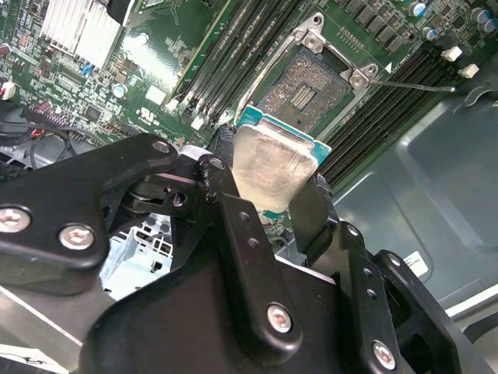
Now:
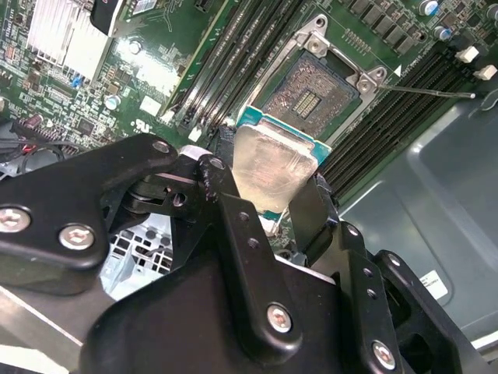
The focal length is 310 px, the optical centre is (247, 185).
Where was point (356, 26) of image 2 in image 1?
[350, 25]
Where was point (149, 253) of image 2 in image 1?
[149, 238]
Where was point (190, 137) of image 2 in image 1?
[192, 125]
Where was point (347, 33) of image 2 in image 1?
[342, 31]
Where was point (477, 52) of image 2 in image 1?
[460, 52]
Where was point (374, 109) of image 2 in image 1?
[366, 103]
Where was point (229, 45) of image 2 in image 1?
[232, 39]
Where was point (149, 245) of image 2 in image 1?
[149, 231]
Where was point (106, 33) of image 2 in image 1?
[120, 23]
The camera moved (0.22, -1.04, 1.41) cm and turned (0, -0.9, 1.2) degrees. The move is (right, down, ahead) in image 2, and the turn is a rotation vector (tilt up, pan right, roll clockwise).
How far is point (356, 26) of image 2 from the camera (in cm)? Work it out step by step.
In image 1: (350, 25)
Lens distortion: small
Corrected for the turn = (350, 25) rotated by (0, 0.9, -1.2) degrees = (352, 22)
Shift in x = 352 − 356 = -4 px, too small to triangulate
Estimated depth ≈ 19.9 cm
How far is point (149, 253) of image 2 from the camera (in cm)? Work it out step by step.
In image 1: (149, 238)
Lens distortion: small
Corrected for the turn = (149, 238) rotated by (0, 0.9, -1.2) degrees = (155, 240)
Shift in y = 240 − 253 = -13 px
Pixels from centre = 240 − 185 = 55 px
Depth = (focal length × move down − pixels from centre × move ahead) / shift = (310 × (-1.04) − 55 × 1.41) / (-13) = (-322.4 − 77.55) / (-13) = -399.95 / (-13) = 30.8 cm
